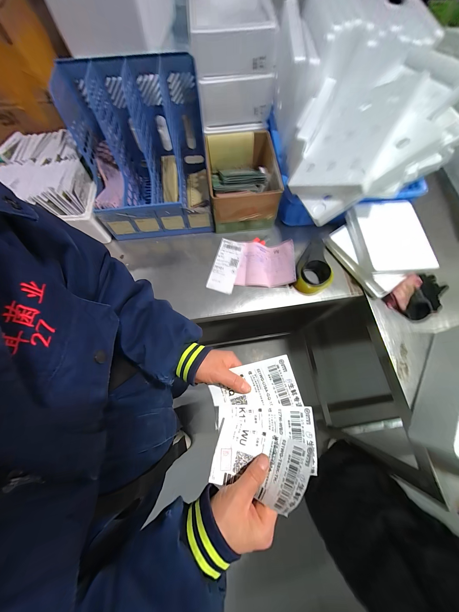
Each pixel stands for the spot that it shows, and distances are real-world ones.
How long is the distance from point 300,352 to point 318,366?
4.75 inches

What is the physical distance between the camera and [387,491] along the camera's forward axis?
1.921ft

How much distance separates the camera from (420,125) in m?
0.415

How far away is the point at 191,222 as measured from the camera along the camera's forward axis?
2.085 ft

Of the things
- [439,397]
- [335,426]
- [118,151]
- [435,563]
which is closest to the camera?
[435,563]

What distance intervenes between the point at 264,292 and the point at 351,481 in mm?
641

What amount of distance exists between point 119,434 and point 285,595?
1343mm

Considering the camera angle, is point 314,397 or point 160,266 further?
point 314,397

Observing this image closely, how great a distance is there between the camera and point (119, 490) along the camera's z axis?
28.2 centimetres

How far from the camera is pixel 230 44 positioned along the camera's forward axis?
1.811 ft

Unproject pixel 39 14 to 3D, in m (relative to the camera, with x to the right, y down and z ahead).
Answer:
(-0.437, -0.671, 0.474)

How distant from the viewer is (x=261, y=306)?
1.976 feet

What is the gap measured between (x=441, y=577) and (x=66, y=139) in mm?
1271

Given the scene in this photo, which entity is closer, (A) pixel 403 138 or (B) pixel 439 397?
(A) pixel 403 138

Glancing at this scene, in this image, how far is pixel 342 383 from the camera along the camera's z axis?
1.012 m

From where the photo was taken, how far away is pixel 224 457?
276 millimetres

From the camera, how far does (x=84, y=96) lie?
0.599m

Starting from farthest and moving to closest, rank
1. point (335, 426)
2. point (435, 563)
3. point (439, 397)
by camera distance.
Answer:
point (335, 426), point (439, 397), point (435, 563)

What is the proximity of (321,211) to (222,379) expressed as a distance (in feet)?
1.522

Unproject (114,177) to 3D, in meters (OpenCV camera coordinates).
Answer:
(-0.323, -0.362, 0.579)

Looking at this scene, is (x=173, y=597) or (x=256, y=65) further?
(x=256, y=65)

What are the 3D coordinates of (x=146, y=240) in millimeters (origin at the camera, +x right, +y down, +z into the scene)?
(-273, -213, 674)

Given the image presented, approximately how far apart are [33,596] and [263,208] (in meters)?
0.696
